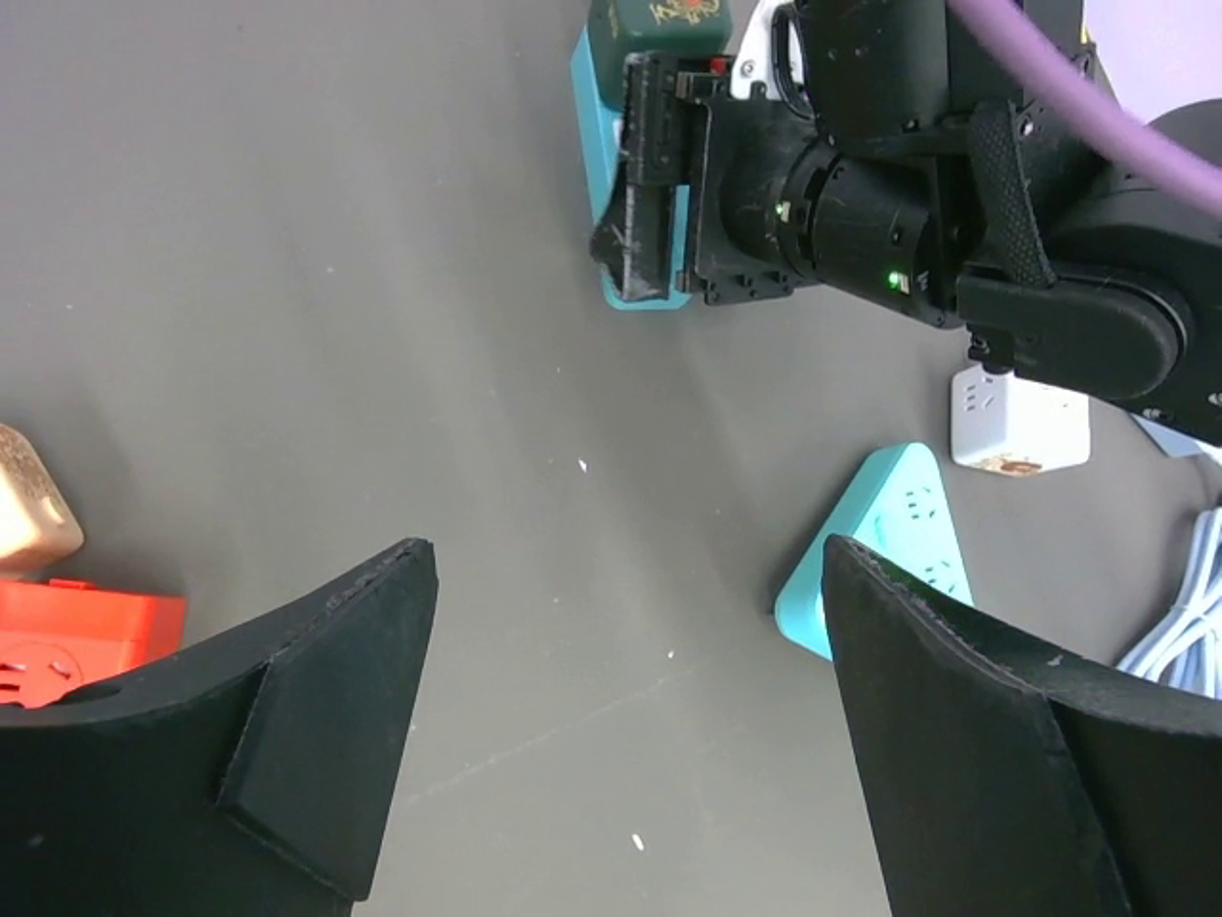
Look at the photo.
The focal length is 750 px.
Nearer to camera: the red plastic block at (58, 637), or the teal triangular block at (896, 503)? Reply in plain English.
The red plastic block, I think.
